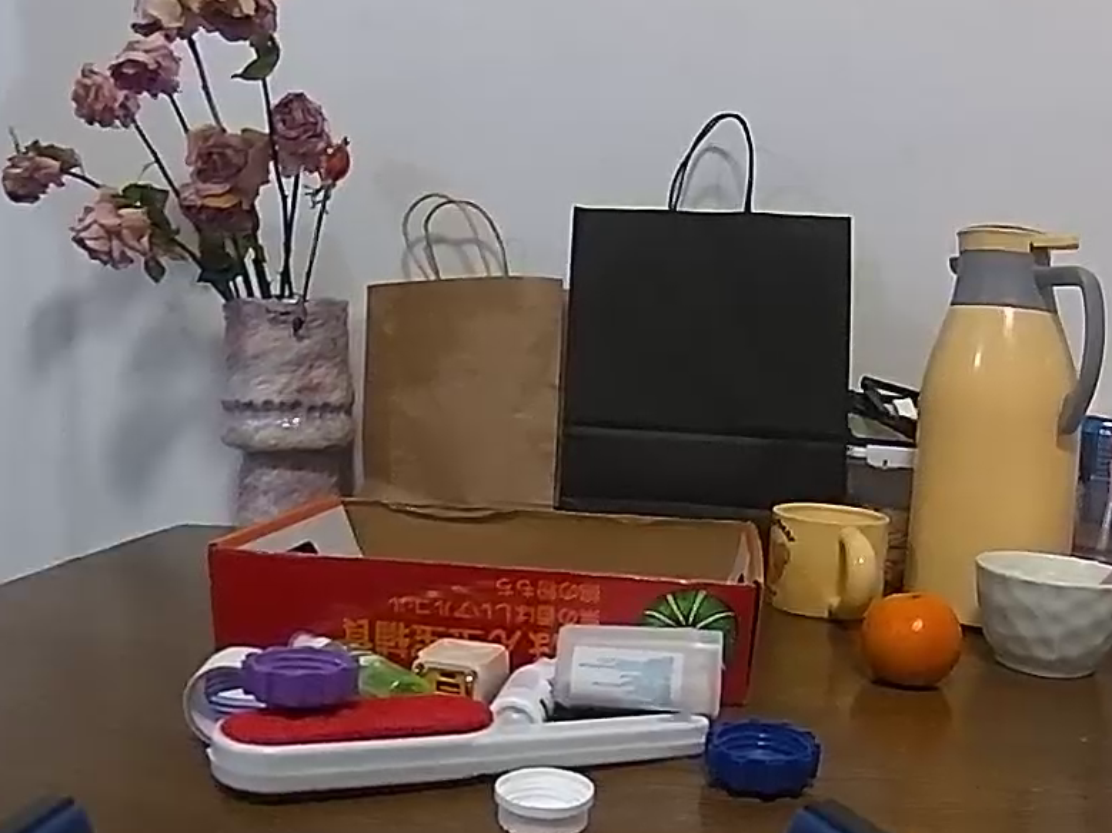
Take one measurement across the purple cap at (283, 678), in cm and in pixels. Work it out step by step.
True size ≈ 5.3 cm
Endpoints: (241, 678), (357, 678)
Size in the image = 357 - 241 = 116 px
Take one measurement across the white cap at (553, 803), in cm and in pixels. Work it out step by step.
True size ≈ 3.9 cm
Endpoints: (496, 803), (591, 803)
Size in the image = 591 - 496 = 95 px
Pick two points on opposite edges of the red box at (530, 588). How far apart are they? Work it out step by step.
True size ≈ 32.6 cm
Endpoints: (210, 552), (756, 614)
Size in the image = √((756 - 210)² + (614 - 552)²) = 550 px
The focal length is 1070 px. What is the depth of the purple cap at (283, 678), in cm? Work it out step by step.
Distance from the camera = focal length × true size / size in the image = 1070 × 5.3 / 116 = 48.9 cm
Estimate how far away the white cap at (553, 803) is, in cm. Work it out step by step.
Distance from the camera = focal length × true size / size in the image = 1070 × 3.9 / 95 = 43.9 cm
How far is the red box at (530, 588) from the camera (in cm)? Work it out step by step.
Distance from the camera = focal length × true size / size in the image = 1070 × 32.6 / 550 = 63.4 cm
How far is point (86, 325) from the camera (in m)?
1.189
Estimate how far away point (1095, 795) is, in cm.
44.2
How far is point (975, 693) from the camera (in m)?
0.600
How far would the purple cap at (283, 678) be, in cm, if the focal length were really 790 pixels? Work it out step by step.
Distance from the camera = focal length × true size / size in the image = 790 × 5.3 / 116 = 36.1 cm
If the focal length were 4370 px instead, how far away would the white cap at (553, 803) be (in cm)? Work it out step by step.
Distance from the camera = focal length × true size / size in the image = 4370 × 3.9 / 95 = 179.4 cm
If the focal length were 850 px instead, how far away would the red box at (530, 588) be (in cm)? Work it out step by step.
Distance from the camera = focal length × true size / size in the image = 850 × 32.6 / 550 = 50.4 cm
